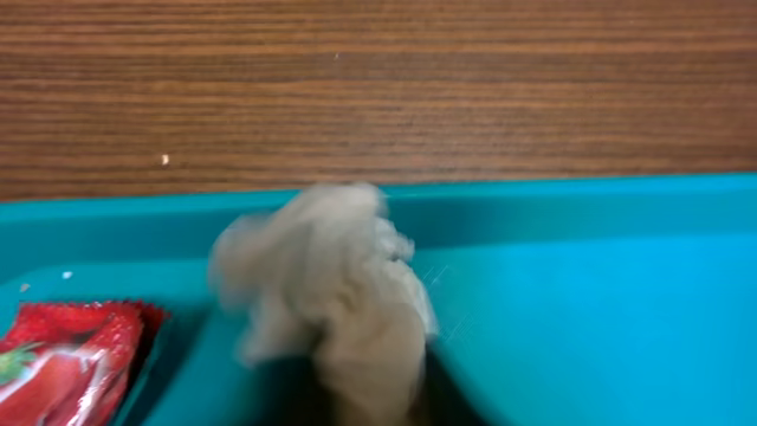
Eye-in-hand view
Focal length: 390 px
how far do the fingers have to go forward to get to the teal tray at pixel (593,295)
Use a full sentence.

The fingertips would come level with the teal tray at pixel (593,295) after a forward move of 0.018m.

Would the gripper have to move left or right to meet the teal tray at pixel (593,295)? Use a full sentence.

To grasp the teal tray at pixel (593,295), the jaws have to slide right.

